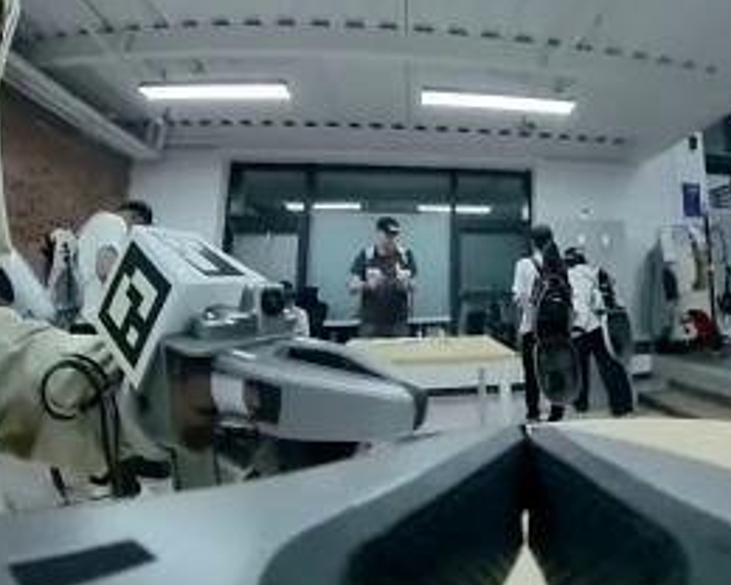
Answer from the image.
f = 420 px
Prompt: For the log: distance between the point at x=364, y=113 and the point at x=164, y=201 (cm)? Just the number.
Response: 247.9

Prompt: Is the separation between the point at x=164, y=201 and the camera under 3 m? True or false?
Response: False

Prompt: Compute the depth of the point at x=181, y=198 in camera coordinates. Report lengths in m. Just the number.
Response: 4.896

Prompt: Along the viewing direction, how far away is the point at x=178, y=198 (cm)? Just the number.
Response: 489.9

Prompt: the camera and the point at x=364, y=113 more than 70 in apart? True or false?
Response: True

